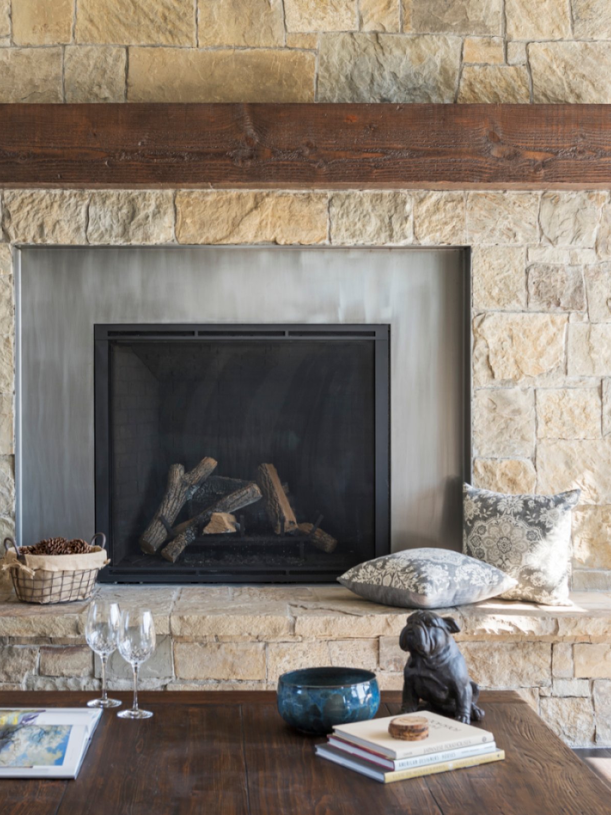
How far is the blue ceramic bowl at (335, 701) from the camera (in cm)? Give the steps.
Edges: (277, 703), (379, 694)
True span ≈ 18.7 cm
Apparent span = √((379 - 277)² + (703 - 694)²) = 102 px
Focal length ≈ 990 px
Distance = focal length · true span / apparent span = 990 · 18.7 / 102 = 181.5 cm
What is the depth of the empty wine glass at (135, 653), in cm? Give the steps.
Edges: (137, 611), (135, 719)
True span ≈ 20.2 cm
Apparent span = √((137 - 135)² + (719 - 611)²) = 108 px
Distance = focal length · true span / apparent span = 990 · 20.2 / 108 = 185.2 cm
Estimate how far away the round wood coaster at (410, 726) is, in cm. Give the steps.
Edges: (387, 727), (428, 728)
True span ≈ 6.9 cm
Apparent span = √((428 - 387)² + (728 - 727)²) = 41 px
Distance = focal length · true span / apparent span = 990 · 6.9 / 41 = 166.6 cm
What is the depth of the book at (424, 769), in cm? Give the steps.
Edges: (315, 752), (505, 756)
True span ≈ 31.7 cm
Apparent span = √((505 - 315)² + (756 - 752)²) = 190 px
Distance = focal length · true span / apparent span = 990 · 31.7 / 190 = 165.2 cm
